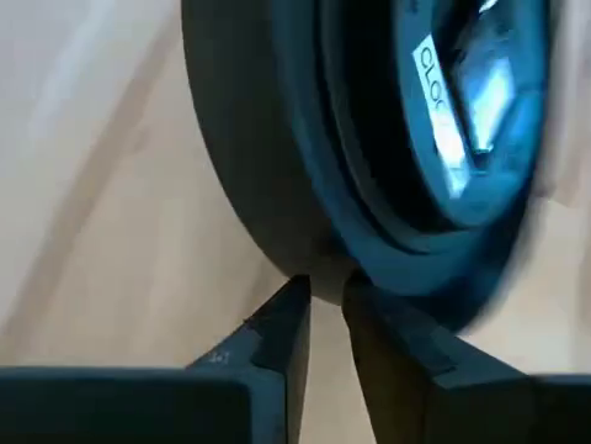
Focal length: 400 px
what is distance of the surface at <36, 21> to the camera
Report lengths in cm. A rough figure will do. Digits only.
23
At what distance from the camera does the surface at <172, 207> appear, in cm? A rough figure will do. Digits only.
22
The surface at <579, 189> vs the surface at <73, 236>: is the first one farther from the camera?
yes
